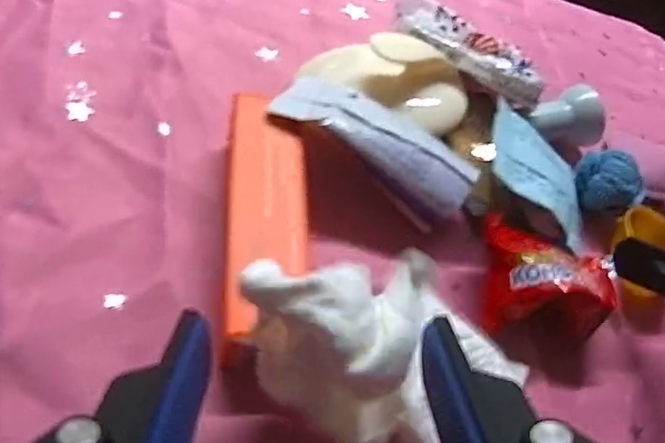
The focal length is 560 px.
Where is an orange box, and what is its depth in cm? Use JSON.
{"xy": [268, 218], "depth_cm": 16.3}
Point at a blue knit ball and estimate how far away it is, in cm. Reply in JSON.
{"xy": [609, 178], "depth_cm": 22.6}
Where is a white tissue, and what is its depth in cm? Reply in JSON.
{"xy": [338, 348], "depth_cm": 12.7}
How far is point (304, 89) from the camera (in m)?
0.202
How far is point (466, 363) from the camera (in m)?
0.098
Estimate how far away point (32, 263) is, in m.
0.157
